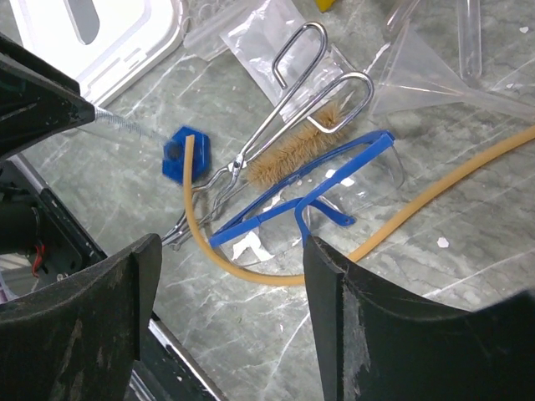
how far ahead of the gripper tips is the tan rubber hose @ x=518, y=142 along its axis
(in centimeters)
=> around 9.3 centimeters
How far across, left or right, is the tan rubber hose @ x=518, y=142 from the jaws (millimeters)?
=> 179 millimeters right
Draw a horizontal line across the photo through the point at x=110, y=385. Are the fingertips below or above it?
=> above
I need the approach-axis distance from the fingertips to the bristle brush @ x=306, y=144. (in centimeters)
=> around 12.9 centimeters
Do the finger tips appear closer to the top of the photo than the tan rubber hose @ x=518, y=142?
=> no
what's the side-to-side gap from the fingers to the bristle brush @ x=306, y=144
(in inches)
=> 2.0 inches right
